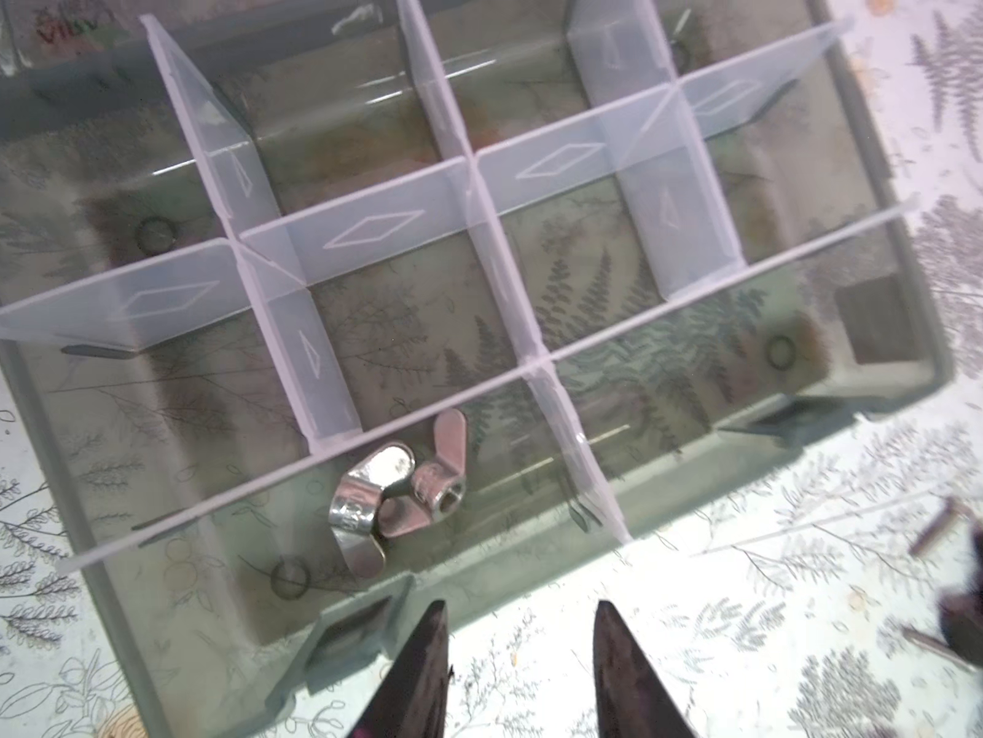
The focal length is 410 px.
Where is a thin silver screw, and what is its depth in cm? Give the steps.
Location: (956, 511)
Endpoints: (910, 548), (964, 504)
Size in pixels = sqrt((964 - 910)**2 + (548 - 504)**2) = 70 px
Real size ~ 3.6 cm
Distance from the camera = focal length * real size / size in pixels = 410 * 3.6 / 70 = 21.1 cm
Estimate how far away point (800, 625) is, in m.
0.192
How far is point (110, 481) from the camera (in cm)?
16.2
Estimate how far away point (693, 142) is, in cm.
13.8
